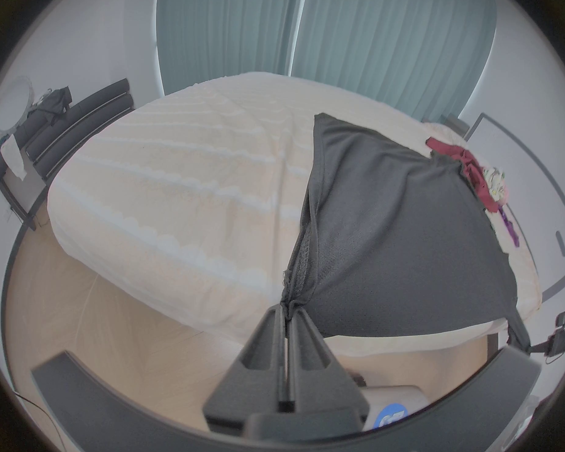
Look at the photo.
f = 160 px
Seen from the camera, of the point at (197, 298) and the point at (226, 136) the further one is the point at (226, 136).
The distance from the camera to the point at (299, 198) comes out to 6.7 inches.
From where the picture was taken, the point at (142, 181) is about 6.3 inches away.
